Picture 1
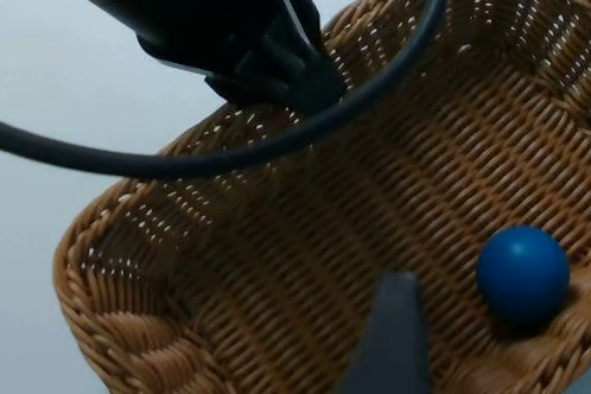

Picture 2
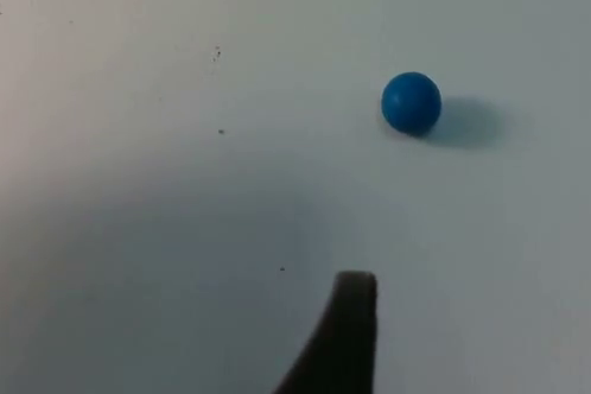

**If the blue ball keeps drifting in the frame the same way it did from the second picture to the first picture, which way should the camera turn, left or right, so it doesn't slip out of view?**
right

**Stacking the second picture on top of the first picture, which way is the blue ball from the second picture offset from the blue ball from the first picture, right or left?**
left

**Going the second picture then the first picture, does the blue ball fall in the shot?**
yes

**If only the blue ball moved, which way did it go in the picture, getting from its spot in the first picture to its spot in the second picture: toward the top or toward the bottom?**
toward the top

